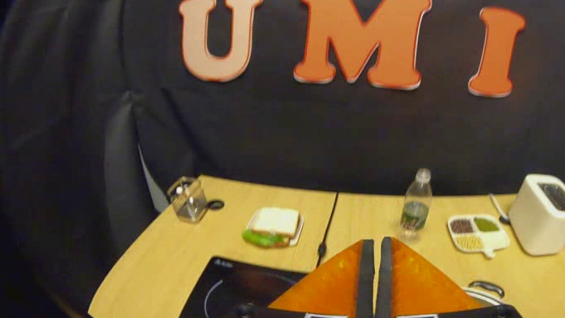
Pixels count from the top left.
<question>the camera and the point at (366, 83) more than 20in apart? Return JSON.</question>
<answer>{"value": true}</answer>
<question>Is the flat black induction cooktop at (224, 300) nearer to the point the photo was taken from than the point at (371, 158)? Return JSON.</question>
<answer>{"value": true}</answer>
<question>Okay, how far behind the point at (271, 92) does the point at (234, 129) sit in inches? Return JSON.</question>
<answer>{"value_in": 6.0}</answer>
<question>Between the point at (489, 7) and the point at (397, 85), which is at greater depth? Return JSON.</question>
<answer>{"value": "point at (397, 85)"}</answer>
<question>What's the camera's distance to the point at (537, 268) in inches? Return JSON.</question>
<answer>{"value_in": 13.0}</answer>
